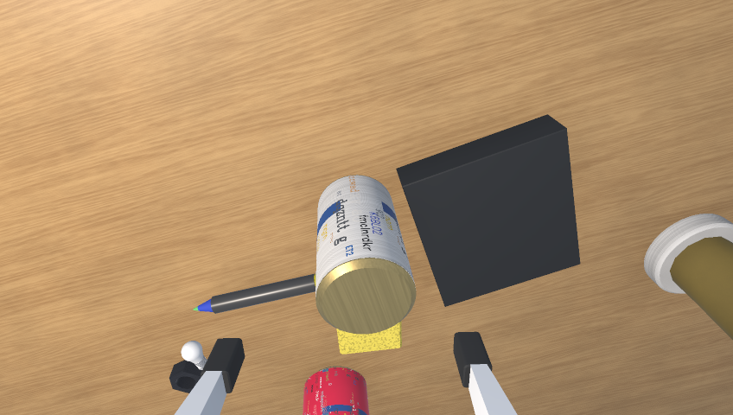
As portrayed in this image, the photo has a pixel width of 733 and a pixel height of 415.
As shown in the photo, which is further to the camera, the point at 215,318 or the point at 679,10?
the point at 215,318

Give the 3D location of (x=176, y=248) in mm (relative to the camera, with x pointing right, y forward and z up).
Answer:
(-173, 381, -37)

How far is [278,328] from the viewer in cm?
44.5

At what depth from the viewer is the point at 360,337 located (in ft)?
1.353

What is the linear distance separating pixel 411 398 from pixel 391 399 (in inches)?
0.95

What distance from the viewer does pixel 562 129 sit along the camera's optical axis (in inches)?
12.49

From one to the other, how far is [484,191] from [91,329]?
0.407 metres

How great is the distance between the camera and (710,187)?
15.63 inches

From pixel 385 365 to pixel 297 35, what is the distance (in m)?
0.370

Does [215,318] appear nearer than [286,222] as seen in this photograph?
No

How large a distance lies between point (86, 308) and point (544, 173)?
44.0 cm

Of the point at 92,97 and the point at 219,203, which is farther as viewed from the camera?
the point at 219,203

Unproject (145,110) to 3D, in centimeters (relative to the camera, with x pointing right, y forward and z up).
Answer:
(-16.6, 31.5, 7.3)

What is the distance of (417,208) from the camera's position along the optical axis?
13.43 inches

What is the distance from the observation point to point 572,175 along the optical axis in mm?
377

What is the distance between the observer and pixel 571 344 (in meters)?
0.500

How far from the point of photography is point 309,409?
1.464 feet
